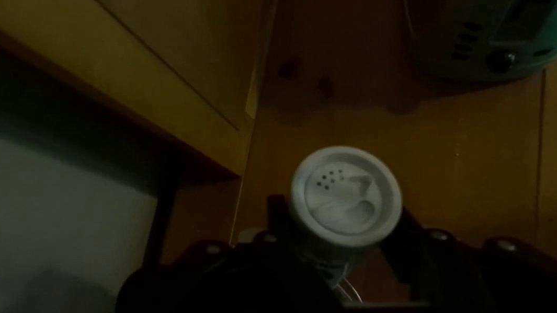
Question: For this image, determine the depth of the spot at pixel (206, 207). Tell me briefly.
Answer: The camera is 17.9 inches from the spot at pixel (206, 207).

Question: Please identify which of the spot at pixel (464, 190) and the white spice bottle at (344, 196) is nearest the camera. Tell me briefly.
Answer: Pretty sure it's the white spice bottle at (344, 196).

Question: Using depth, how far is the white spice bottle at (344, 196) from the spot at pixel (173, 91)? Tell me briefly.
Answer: ~7.7 inches

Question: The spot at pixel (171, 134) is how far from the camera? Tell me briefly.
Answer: The camera is 12.0 inches from the spot at pixel (171, 134).

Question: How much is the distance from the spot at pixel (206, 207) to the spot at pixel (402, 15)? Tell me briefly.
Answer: ~12.8 inches

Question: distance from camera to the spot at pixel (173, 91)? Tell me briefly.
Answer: Roughly 11.7 inches from the viewpoint.

